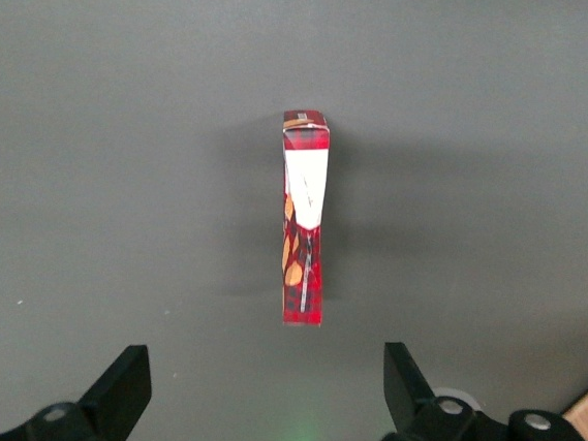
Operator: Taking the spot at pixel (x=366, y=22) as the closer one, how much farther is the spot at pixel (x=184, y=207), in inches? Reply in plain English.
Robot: Seen from the camera, the spot at pixel (x=184, y=207) lies further off than the spot at pixel (x=366, y=22) by about 3.2 inches.
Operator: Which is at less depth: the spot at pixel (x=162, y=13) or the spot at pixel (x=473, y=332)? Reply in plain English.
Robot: Measured from the camera, the closer of the spot at pixel (x=162, y=13) and the spot at pixel (x=473, y=332) is the spot at pixel (x=162, y=13).
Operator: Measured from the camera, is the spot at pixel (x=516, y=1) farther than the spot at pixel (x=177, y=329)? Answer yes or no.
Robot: No.
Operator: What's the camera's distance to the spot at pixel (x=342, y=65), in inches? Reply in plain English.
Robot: The estimated depth of the spot at pixel (x=342, y=65) from the camera is 16.7 inches.
